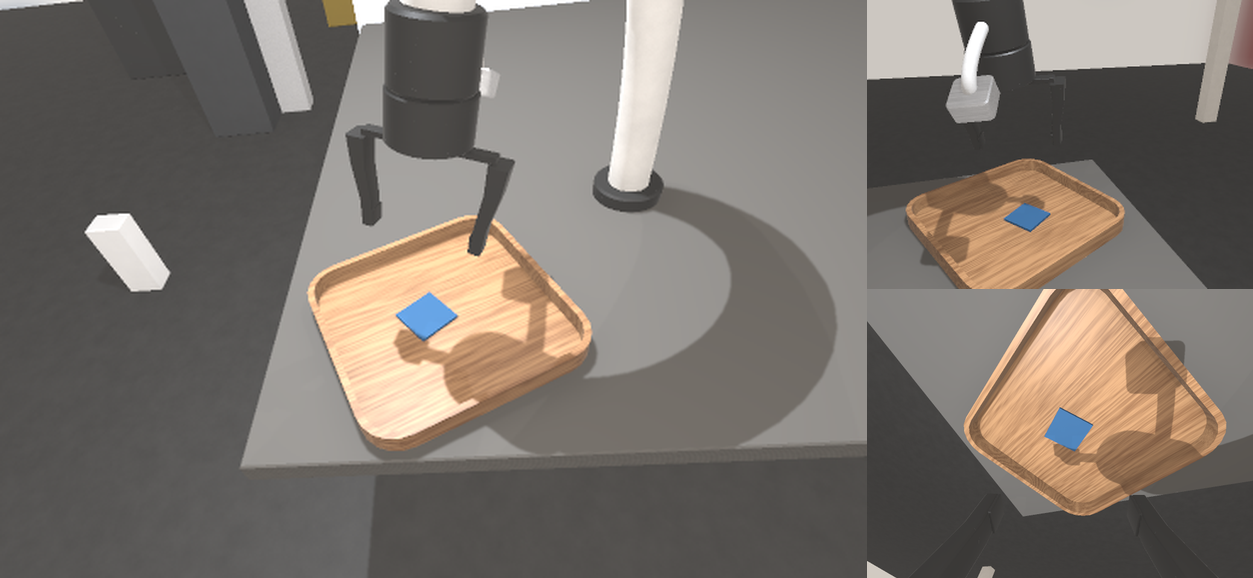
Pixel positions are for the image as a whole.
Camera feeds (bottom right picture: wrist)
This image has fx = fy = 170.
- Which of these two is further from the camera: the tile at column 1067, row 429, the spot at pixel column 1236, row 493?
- Of the tile at column 1067, row 429 and the spot at pixel column 1236, row 493, the camera is farther from the spot at pixel column 1236, row 493.
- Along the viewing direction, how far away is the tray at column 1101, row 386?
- The tray at column 1101, row 386 appears at a camera distance of 20.2 centimetres.
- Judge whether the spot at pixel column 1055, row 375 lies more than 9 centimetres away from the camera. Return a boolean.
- true
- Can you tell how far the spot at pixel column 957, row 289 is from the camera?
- The spot at pixel column 957, row 289 is at a depth of 17.6 centimetres.
